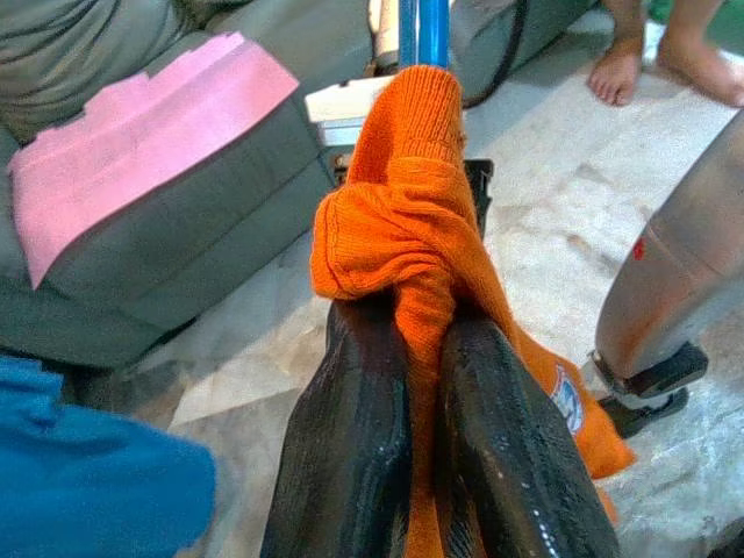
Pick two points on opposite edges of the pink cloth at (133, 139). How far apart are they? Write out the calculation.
Actual size ≈ 54.5 cm
Endpoints: (16, 226), (259, 47)
Apparent size = sqrt((259 - 16)^2 + (226 - 47)^2) = 302 px
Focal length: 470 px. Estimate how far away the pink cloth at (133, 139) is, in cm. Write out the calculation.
Distance from the camera = focal length * actual size / apparent size = 470 * 54.5 / 302 = 84.8 cm
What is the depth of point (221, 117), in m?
0.830
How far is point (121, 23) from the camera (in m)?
1.027
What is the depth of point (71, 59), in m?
1.004
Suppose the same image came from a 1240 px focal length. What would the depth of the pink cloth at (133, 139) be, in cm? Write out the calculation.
Distance from the camera = focal length * actual size / apparent size = 1240 * 54.5 / 302 = 223.8 cm
